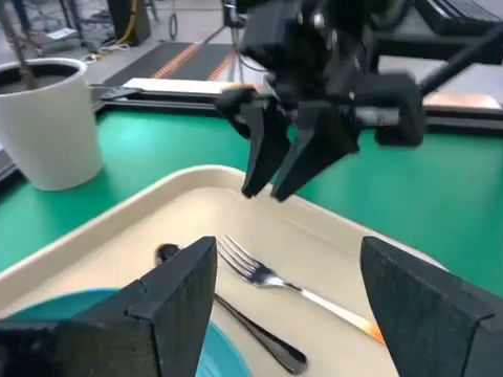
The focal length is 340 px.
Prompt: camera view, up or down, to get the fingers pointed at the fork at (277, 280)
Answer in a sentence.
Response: For pointing at the fork at (277, 280), the required shift in the wrist image is down.

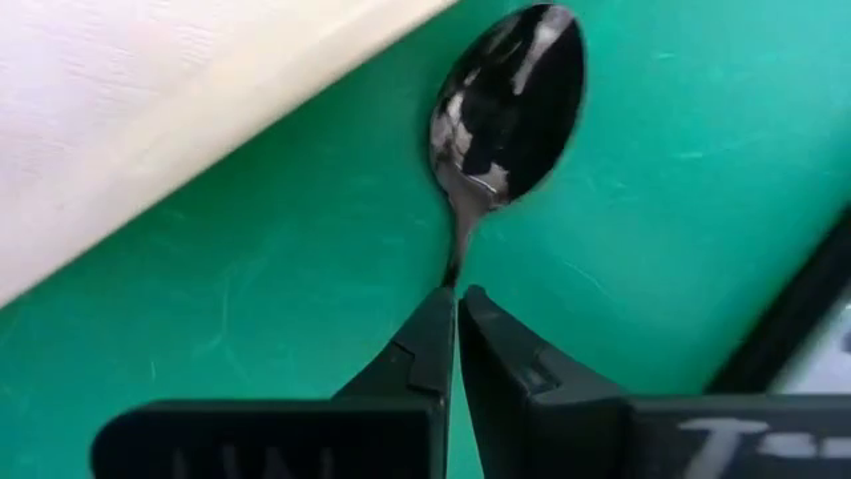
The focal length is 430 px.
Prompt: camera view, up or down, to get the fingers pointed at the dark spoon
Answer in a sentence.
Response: For pointing at the dark spoon, the required shift in the wrist image is up.

